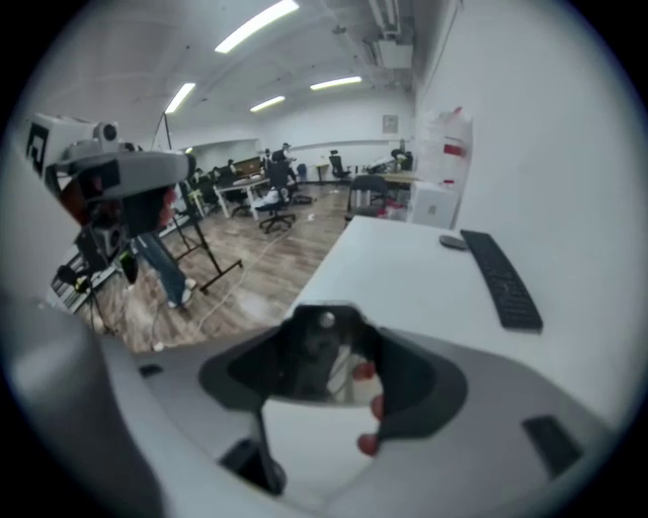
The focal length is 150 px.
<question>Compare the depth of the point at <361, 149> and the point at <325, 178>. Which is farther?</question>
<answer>the point at <325, 178></answer>
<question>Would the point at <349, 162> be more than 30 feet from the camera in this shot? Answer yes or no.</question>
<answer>no</answer>
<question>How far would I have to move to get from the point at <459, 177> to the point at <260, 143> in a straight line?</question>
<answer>approximately 24.5 feet</answer>
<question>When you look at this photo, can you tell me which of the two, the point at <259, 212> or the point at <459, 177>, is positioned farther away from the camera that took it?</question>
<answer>the point at <259, 212></answer>
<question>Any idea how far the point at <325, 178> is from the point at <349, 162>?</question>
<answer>approximately 3.9 feet</answer>
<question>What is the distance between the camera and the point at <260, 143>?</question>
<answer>approximately 17.8 feet</answer>
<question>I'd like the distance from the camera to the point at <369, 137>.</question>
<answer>approximately 13.7 feet</answer>
